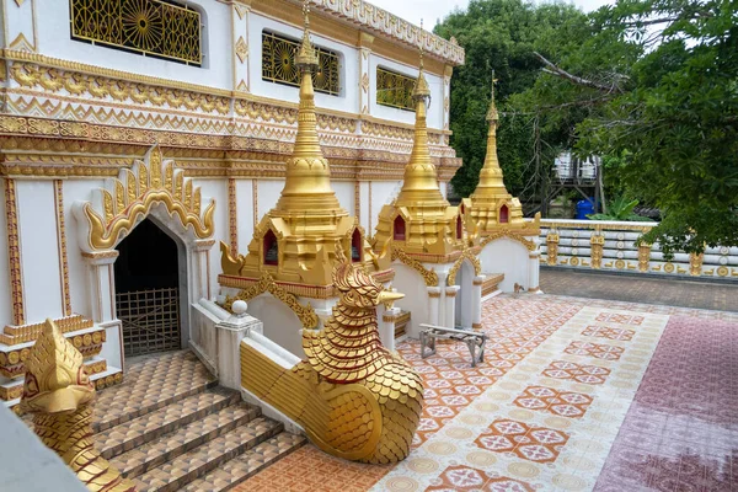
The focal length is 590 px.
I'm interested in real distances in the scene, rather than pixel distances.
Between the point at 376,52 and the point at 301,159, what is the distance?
20.7 ft

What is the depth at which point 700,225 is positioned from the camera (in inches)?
351

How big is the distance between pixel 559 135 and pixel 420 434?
22164 millimetres

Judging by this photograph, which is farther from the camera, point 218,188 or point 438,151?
point 438,151

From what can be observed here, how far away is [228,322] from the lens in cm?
785

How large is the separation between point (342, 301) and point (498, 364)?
186 inches

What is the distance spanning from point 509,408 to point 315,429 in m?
3.02

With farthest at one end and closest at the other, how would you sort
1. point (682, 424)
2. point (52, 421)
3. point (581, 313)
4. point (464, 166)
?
point (464, 166)
point (581, 313)
point (682, 424)
point (52, 421)

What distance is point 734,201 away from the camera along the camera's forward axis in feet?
19.8

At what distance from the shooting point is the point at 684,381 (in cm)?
955

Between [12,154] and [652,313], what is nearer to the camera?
[12,154]

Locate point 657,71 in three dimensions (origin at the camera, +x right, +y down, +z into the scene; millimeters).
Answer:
(3341, -2016, 6824)

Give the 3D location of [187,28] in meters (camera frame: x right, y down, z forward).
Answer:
(-3.01, -3.61, 9.79)

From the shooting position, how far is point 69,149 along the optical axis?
23.8 ft

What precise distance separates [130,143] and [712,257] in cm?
1769

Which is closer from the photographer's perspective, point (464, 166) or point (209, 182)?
point (209, 182)

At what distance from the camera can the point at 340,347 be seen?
22.3 ft

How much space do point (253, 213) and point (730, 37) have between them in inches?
301

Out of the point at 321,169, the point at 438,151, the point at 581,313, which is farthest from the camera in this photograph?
the point at 438,151

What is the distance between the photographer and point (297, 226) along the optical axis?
358 inches

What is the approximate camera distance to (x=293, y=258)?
29.1 ft

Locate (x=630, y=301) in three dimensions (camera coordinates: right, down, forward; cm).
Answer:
(705, 151, 1589)

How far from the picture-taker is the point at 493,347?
37.9 ft
